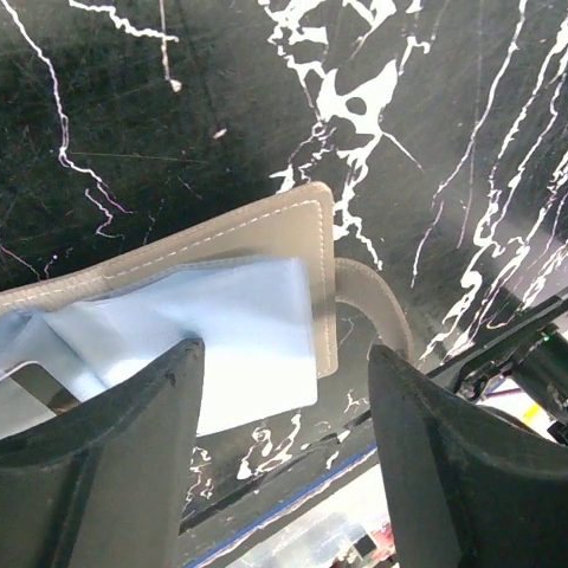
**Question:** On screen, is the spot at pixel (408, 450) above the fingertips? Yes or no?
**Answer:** No.

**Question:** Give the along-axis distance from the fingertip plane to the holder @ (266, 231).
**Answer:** About 0.6 inches.

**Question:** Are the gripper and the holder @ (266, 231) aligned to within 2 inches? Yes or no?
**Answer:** Yes.

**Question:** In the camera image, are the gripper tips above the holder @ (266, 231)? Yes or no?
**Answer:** No.

